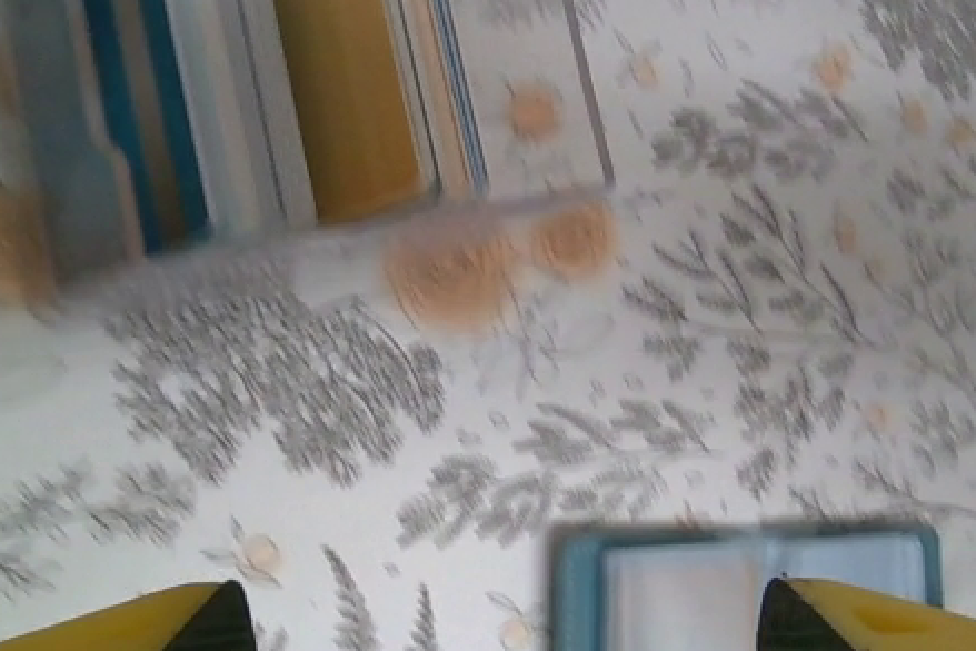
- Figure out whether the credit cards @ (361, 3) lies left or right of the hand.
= left
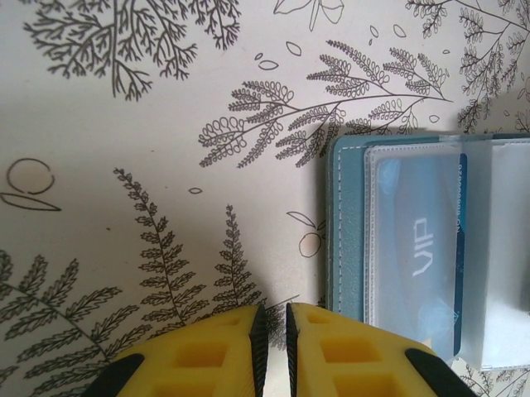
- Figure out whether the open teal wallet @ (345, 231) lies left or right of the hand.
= right
